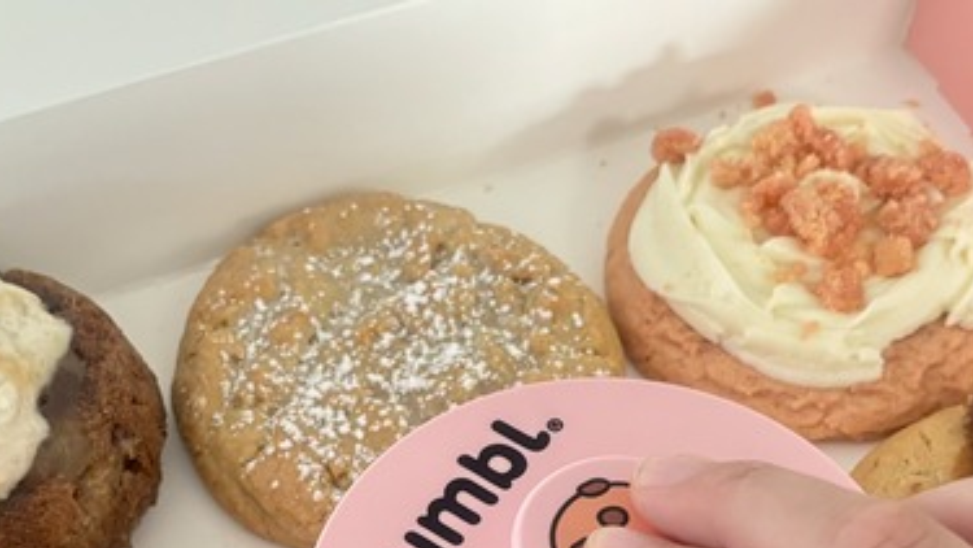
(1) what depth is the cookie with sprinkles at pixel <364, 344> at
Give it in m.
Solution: It's 0.542 metres away.
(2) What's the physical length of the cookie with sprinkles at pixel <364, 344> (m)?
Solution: Around 0.098 metres long.
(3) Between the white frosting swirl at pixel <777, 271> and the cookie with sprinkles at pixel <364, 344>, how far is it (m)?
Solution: About 0.098 metres, straight-line.
